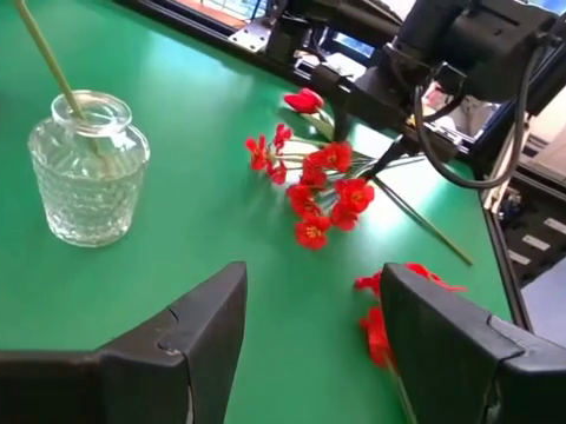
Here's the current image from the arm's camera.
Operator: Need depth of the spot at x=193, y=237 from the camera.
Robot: 0.317 m
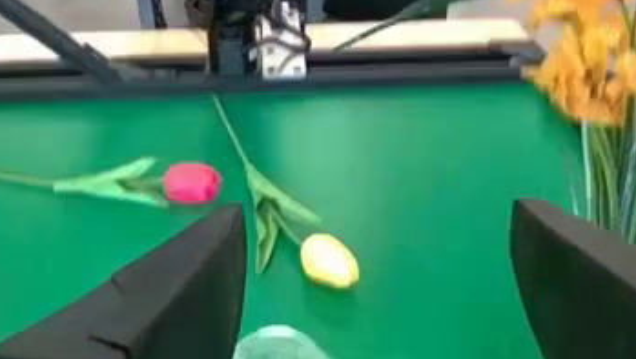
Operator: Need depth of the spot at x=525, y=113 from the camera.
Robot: 0.666 m
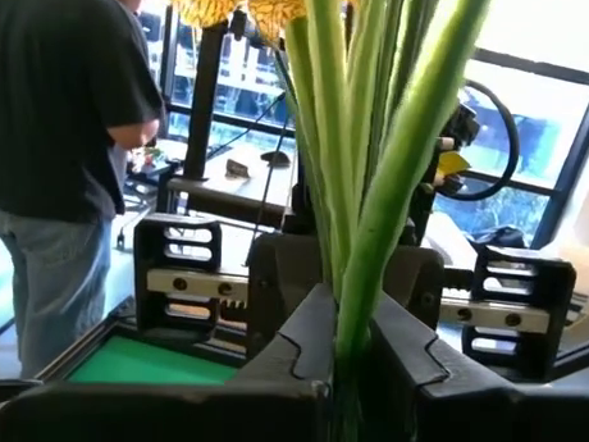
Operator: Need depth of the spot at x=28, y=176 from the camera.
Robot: 0.929 m
